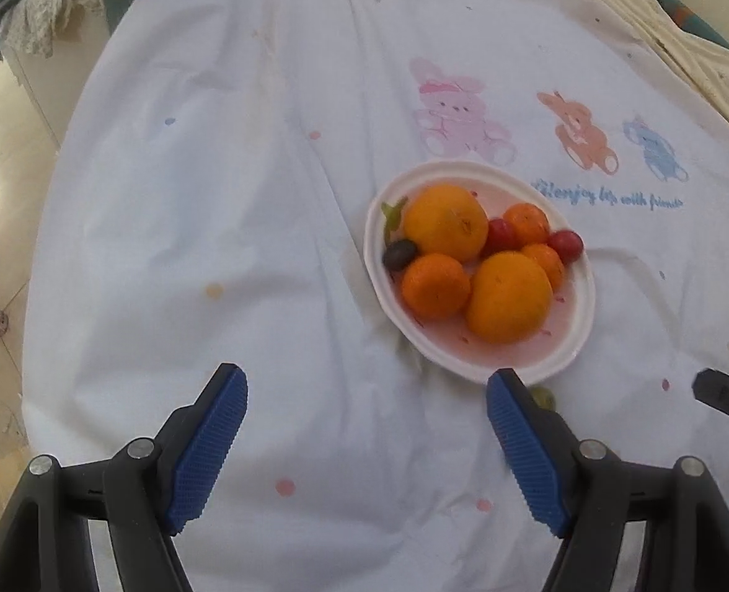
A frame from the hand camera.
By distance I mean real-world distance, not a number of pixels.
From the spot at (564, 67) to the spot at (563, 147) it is 21.6 cm.
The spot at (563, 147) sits 37.4 cm from the camera.
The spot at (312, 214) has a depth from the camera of 27.6 cm.
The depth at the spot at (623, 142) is 40.5 cm.
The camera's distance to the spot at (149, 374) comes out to 20.2 cm.
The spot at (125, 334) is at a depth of 20.4 cm.
